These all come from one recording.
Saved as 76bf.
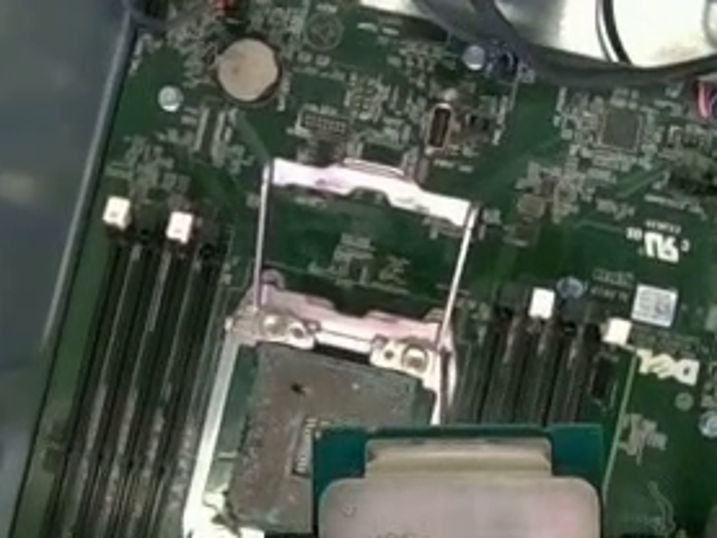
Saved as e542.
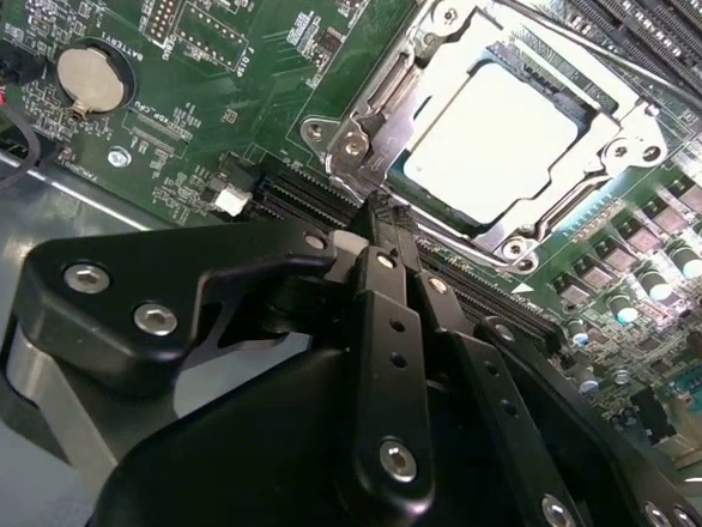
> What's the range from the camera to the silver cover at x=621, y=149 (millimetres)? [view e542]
148
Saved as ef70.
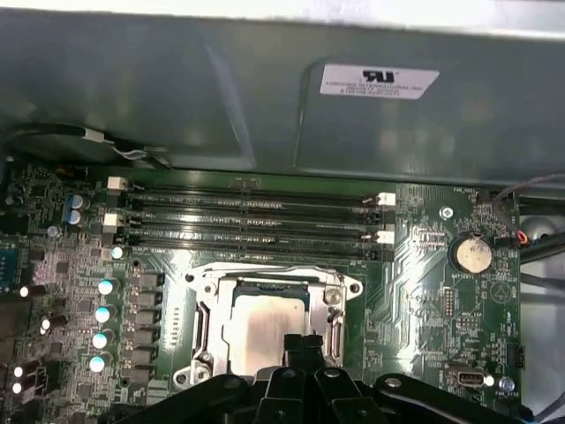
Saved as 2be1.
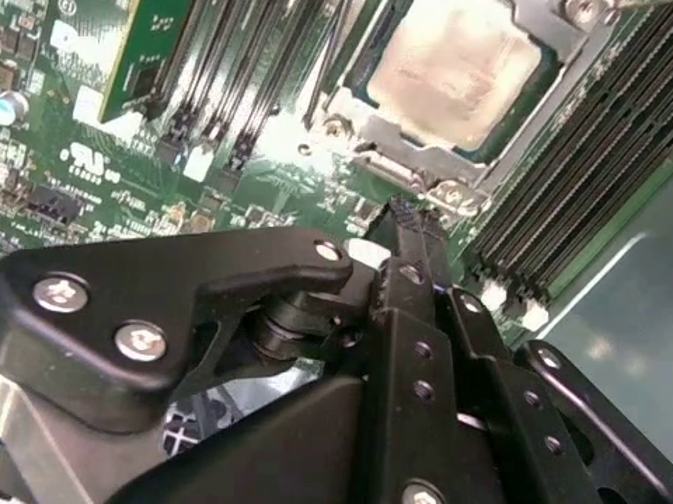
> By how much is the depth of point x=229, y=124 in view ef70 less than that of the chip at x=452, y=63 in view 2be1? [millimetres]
26
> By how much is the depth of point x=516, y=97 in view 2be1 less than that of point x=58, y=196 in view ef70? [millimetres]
32
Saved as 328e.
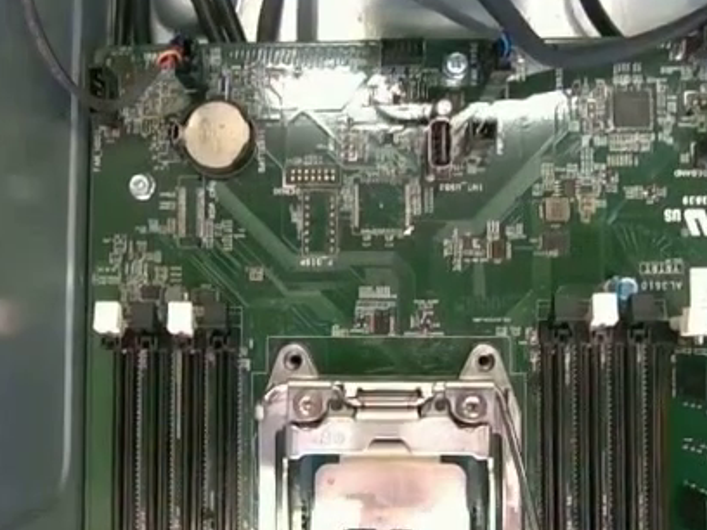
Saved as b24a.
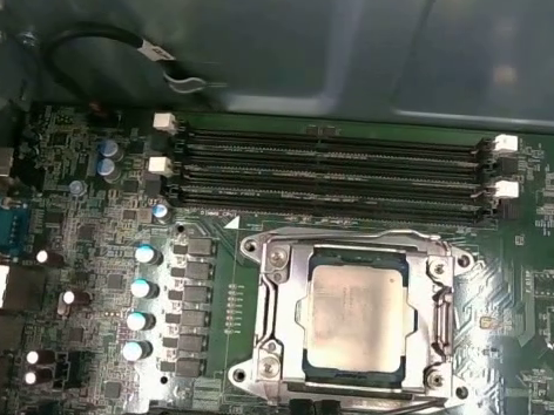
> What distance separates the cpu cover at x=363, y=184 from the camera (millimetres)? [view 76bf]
334
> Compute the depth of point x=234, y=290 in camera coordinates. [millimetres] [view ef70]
194
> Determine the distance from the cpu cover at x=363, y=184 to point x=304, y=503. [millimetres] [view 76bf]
103
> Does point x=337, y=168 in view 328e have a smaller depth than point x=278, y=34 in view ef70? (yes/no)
No
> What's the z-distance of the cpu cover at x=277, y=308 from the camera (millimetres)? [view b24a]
195
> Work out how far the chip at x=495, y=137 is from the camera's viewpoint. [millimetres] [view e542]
144
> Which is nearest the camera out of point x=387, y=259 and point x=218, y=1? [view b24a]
point x=218, y=1
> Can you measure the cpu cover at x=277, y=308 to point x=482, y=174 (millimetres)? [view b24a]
107
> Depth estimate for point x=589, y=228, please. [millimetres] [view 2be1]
204
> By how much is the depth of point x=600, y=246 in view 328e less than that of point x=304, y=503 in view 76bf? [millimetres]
132
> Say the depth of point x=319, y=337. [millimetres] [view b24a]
189
